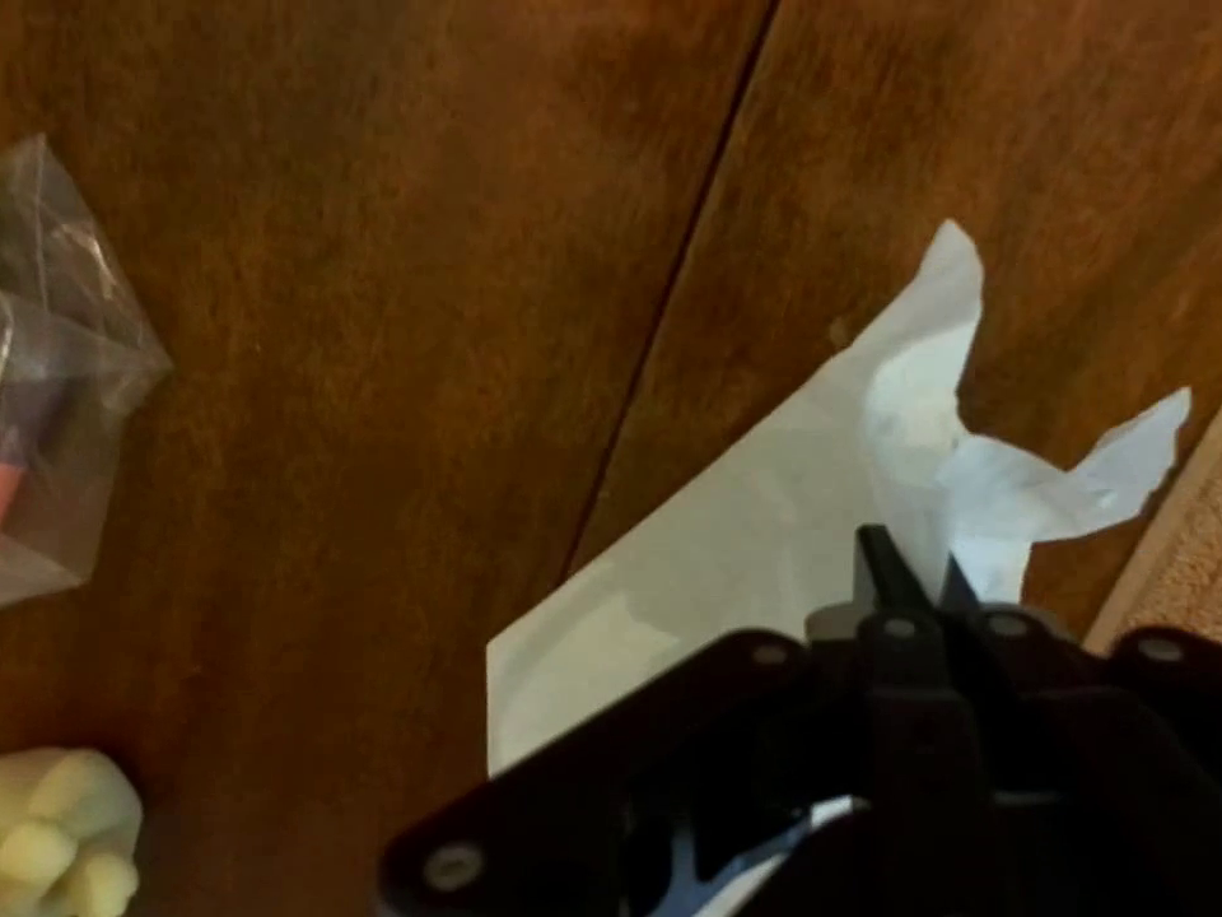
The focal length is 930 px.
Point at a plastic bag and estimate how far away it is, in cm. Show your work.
Pixel: (63, 483)
Edge pixels: (42, 136), (42, 595)
Size in pixels = 595 − 136 = 459 px
Real size ≈ 10.4 cm
Depth = focal length × real size ÷ size in pixels = 930 × 10.4 ÷ 459 = 21.1 cm
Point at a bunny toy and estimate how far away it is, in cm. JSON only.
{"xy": [26, 828], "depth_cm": 21.8}
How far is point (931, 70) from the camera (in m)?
0.206
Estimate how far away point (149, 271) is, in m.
0.214
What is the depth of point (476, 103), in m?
0.204
